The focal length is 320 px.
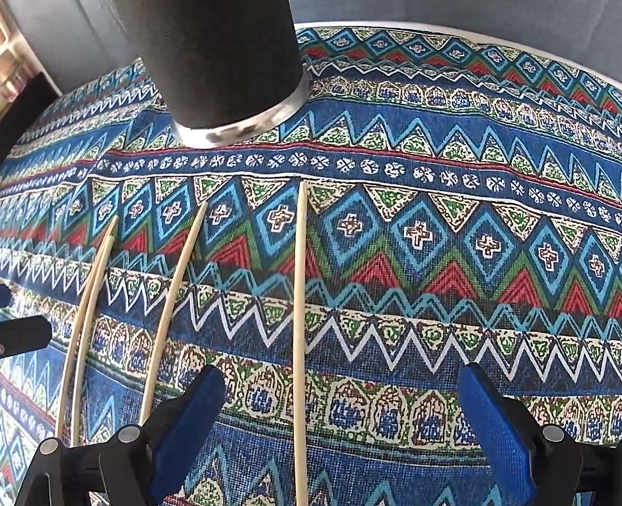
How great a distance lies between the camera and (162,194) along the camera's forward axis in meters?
0.20

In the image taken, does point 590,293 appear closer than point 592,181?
Yes

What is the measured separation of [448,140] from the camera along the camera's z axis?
183 millimetres

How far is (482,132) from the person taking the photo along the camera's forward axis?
0.18 m

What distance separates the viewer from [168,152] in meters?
0.22

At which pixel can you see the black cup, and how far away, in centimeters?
[208, 29], 14.1 centimeters

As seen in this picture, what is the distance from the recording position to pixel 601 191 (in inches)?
5.83

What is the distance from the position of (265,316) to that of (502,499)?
0.14m

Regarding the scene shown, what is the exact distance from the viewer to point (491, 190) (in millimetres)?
159

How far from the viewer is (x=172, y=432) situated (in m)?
0.07

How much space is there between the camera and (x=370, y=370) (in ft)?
0.42

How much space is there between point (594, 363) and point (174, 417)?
0.18m

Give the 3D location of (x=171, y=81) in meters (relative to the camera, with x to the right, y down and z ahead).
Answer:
(-0.093, -0.113, 0.174)

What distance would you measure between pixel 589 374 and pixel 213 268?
0.20 metres

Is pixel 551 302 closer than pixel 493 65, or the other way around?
pixel 551 302

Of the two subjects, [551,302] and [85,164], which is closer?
[551,302]

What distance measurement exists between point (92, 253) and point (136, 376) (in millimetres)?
102

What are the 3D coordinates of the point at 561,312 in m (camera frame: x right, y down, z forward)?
(0.125, 0.027, 0.122)
